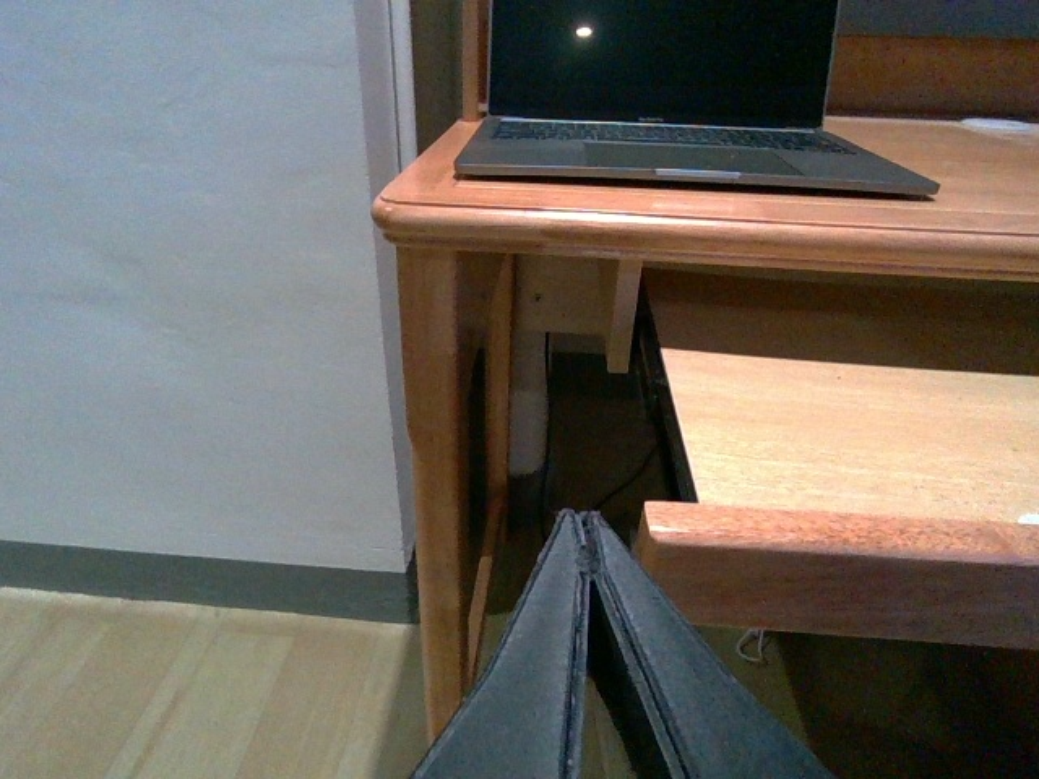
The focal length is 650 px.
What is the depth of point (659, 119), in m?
0.570
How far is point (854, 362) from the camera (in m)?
0.380
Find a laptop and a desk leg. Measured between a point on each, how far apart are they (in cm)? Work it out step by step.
Laptop: at (655, 122), depth ≈ 57.2 cm
Desk leg: at (427, 275), depth ≈ 38.3 cm
Difference in the image plane ≈ 24.5 cm
Depth difference = 57.2 − 38.3 = 18.9 cm
Total distance = √(difference in the image plane² + depth difference²) = √(24.5² + 18.9²) = 30.9 cm
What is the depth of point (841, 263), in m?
0.353
